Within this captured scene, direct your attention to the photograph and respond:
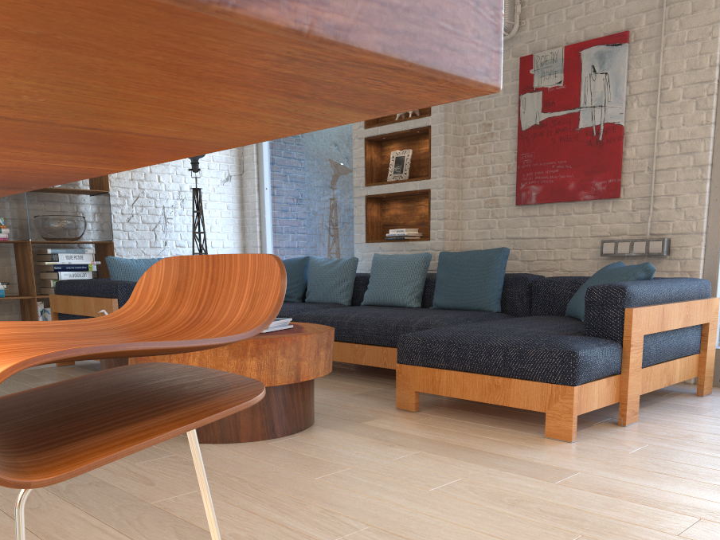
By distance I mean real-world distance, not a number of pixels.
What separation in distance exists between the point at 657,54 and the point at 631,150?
0.53m

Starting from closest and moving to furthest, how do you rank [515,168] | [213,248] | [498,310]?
[498,310] < [515,168] < [213,248]

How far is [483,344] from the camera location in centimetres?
313

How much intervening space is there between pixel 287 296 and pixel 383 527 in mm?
4000

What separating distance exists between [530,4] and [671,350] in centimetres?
261

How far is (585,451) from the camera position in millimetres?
2658

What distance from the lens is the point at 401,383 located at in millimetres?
3480

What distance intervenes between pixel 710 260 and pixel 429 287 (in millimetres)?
1770

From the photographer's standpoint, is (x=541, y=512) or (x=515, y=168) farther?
(x=515, y=168)

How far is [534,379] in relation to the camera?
293 cm

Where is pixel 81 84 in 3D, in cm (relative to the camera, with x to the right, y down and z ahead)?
(-14, -9, 37)

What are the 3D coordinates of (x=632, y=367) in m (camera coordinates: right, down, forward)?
(1.23, 0.43, 3.08)

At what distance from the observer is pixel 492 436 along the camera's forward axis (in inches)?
115

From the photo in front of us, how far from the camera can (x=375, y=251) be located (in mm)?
5708

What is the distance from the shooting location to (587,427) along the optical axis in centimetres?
306

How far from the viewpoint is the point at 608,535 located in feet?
5.95

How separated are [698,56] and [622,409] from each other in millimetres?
2191

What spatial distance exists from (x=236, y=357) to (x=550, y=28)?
3.23 metres

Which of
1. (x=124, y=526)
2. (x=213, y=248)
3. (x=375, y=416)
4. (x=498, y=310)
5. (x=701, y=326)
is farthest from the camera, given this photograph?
(x=213, y=248)

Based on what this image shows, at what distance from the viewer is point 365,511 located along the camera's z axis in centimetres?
203

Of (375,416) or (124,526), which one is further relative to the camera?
(375,416)

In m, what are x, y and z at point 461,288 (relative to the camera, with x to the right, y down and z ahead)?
(0.65, 0.12, 4.51)

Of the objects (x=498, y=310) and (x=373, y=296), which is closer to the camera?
(x=498, y=310)
